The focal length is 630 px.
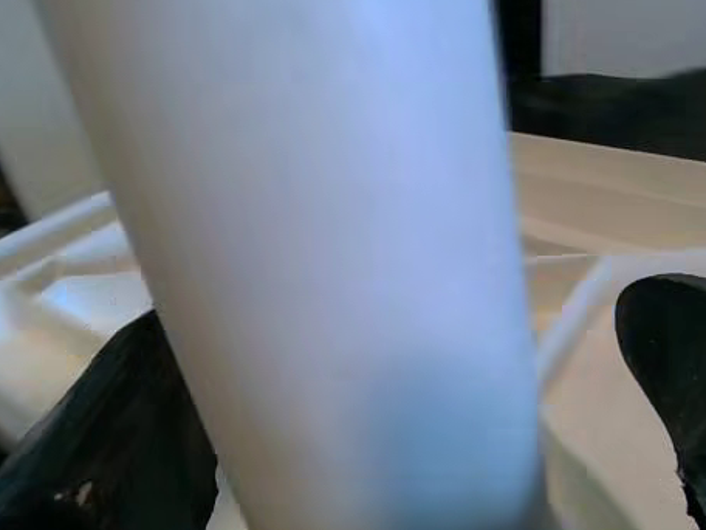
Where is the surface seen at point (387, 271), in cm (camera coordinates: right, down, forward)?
(0.3, 0.1, 5.8)

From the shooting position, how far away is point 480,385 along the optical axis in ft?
0.21

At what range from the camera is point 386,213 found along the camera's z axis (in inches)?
2.23

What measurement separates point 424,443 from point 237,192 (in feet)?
0.10

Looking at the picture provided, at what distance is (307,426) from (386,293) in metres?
0.02

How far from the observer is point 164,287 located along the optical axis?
0.209 ft

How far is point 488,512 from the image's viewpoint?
2.74 inches

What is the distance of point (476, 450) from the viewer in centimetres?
6.6

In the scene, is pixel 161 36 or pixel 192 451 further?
pixel 192 451

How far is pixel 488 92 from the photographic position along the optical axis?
0.06 m

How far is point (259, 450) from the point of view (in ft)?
0.22

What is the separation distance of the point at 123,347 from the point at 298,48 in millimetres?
43

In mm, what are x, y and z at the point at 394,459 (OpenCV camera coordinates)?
(4, 20, 64)

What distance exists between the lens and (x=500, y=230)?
0.06 m

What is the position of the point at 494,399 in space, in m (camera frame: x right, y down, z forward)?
(0.015, 0.014, 0.065)

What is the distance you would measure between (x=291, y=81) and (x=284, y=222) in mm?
12

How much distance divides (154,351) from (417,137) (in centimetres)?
4.2

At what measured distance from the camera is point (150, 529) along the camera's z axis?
0.07 metres

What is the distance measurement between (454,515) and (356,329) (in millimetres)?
26
